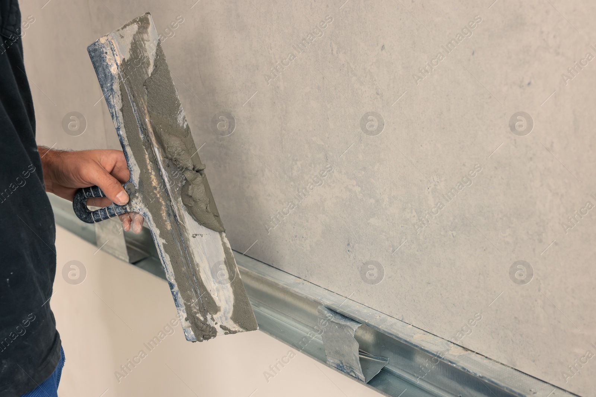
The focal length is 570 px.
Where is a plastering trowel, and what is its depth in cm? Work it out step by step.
Pixel: (168, 184)
Opposite edges: (116, 31), (220, 334)
Size in pixels = √((220 − 116)² + (334 − 31)²) = 320 px
Actual size ≈ 39.0 cm
Depth = focal length × actual size / size in pixels = 570 × 39.0 / 320 = 69.5 cm
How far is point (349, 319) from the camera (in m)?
0.706
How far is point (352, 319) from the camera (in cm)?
70.4
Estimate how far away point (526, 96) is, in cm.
53.4
